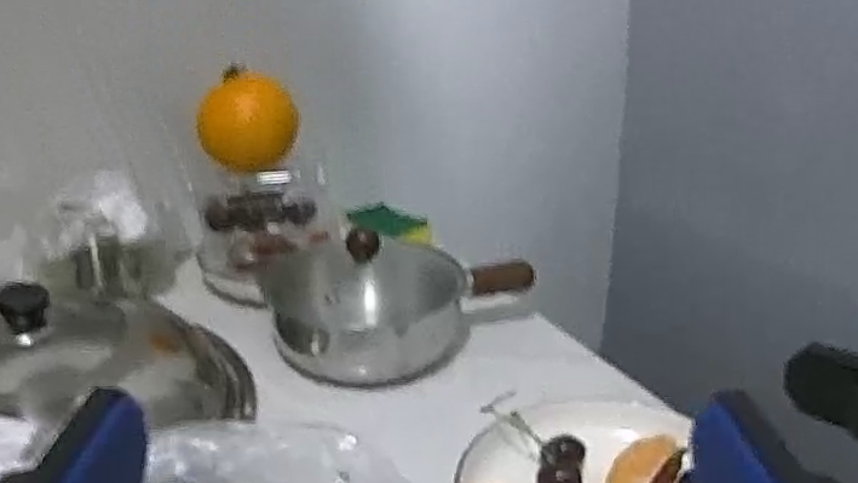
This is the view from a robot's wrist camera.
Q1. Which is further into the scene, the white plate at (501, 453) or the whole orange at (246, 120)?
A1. The whole orange

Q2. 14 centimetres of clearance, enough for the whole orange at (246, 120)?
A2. Yes

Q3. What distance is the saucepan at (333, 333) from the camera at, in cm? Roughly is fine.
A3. 54 centimetres

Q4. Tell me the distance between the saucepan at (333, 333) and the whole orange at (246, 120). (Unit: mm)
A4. 215 millimetres

